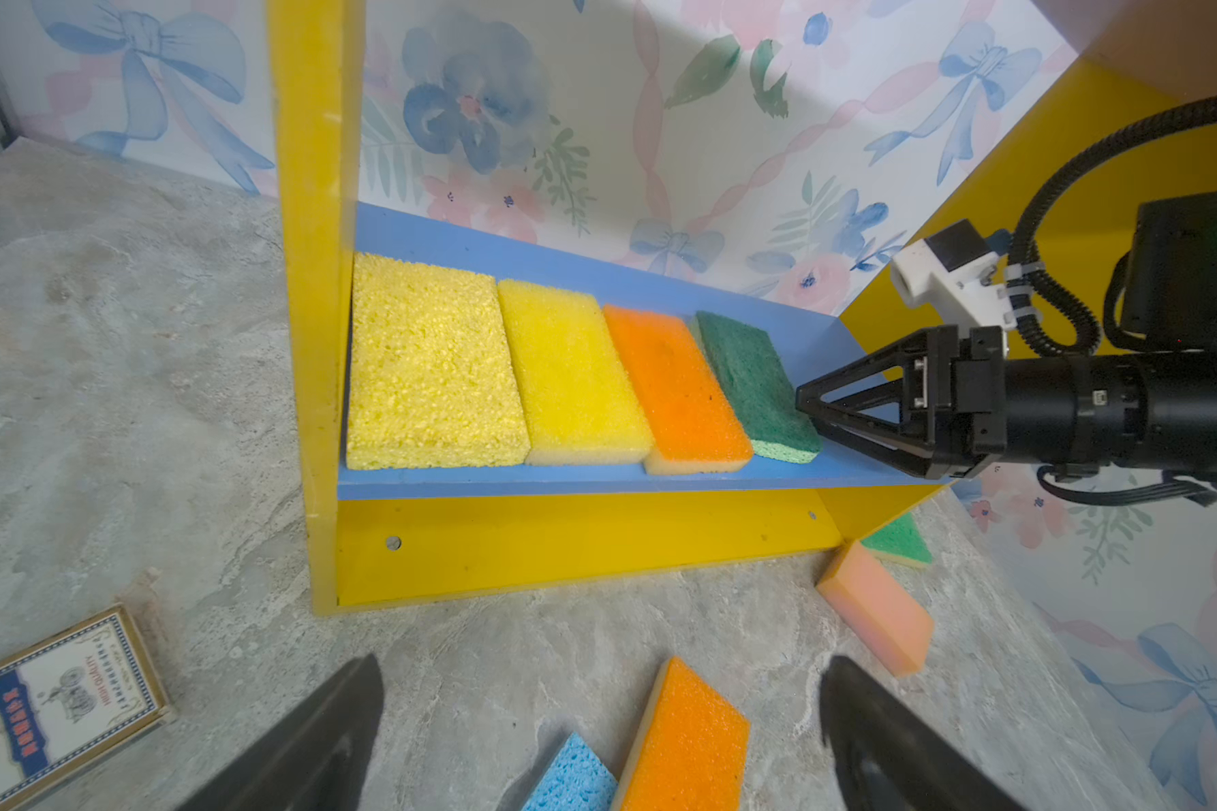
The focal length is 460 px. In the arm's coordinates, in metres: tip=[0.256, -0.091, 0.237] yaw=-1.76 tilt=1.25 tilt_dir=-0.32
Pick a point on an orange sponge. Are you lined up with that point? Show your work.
Orange sponge: at (694, 423)
Spot straight below the gripper: (430, 810)
Error right in the image ≈ 0.089 m
Error up in the image ≈ 0.156 m
Image right, in the arm's axes = (cos(yaw), sin(yaw)) = (cos(-1.76), sin(-1.76)) = (-0.188, -0.982)
Image up, in the arm's axes = (-sin(yaw), cos(yaw)) = (0.982, -0.188)
Move = error right × image right + error up × image up = 0.089 × (-0.188, -0.982) + 0.156 × (0.982, -0.188) = (0.136, -0.117) m
Goal = tip + move = (0.256, -0.091) + (0.136, -0.117) = (0.392, -0.208) m
Distance to move = √(0.136² + (-0.117)²) = 0.179 m
Lined up (within 0.02 m)? 0.179 ≥ 0.02, so no
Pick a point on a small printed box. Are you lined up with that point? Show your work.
Small printed box: at (63, 702)
Spot straight below the gripper: (430, 810)
Error right in the image ≈ -0.171 m
Error up in the image ≈ 0.029 m
Image right, in the arm's axes = (cos(yaw), sin(yaw)) = (cos(-1.76), sin(-1.76)) = (-0.188, -0.982)
Image up, in the arm's axes = (-sin(yaw), cos(yaw)) = (0.982, -0.188)
Move = error right × image right + error up × image up = -0.171 × (-0.188, -0.982) + 0.029 × (0.982, -0.188) = (0.061, 0.162) m
Goal = tip + move = (0.256, -0.091) + (0.061, 0.162) = (0.317, 0.071) m
Distance to move = √(0.061² + 0.162²) = 0.173 m
Lined up (within 0.02 m)? 0.173 ≥ 0.02, so no
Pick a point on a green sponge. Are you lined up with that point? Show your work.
Green sponge: at (744, 361)
Spot straight below the gripper: (430, 810)
Error right in the image ≈ 0.144 m
Error up in the image ≈ 0.232 m
Image right, in the arm's axes = (cos(yaw), sin(yaw)) = (cos(-1.76), sin(-1.76)) = (-0.188, -0.982)
Image up, in the arm's axes = (-sin(yaw), cos(yaw)) = (0.982, -0.188)
Move = error right × image right + error up × image up = 0.144 × (-0.188, -0.982) + 0.232 × (0.982, -0.188) = (0.201, -0.185) m
Goal = tip + move = (0.256, -0.091) + (0.201, -0.185) = (0.457, -0.276) m
Distance to move = √(0.201² + (-0.185)²) = 0.273 m
Lined up (within 0.02 m)? 0.273 ≥ 0.02, so no
